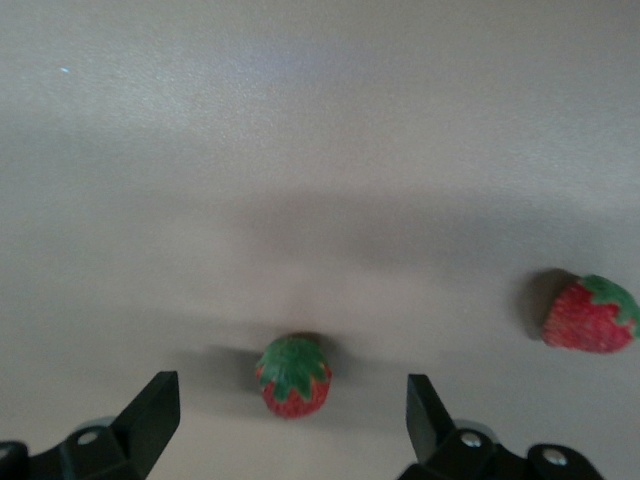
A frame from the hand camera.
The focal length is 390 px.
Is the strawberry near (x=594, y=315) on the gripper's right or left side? right
